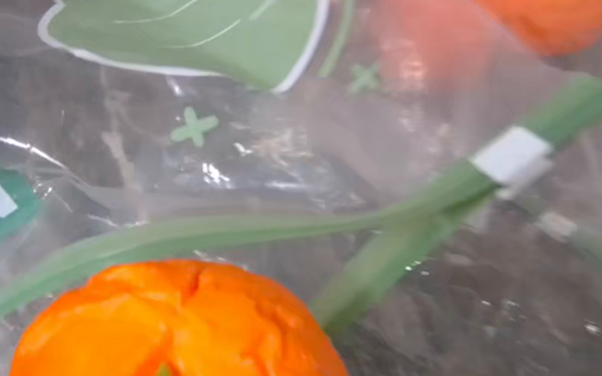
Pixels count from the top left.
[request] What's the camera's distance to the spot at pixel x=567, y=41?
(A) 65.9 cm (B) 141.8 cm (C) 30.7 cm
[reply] (C)
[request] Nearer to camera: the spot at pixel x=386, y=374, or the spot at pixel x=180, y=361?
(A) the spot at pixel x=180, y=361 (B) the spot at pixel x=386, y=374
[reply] (A)
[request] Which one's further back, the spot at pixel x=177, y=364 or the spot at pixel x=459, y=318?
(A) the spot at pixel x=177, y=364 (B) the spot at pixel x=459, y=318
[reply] (B)
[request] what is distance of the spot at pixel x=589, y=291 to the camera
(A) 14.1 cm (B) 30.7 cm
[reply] (B)
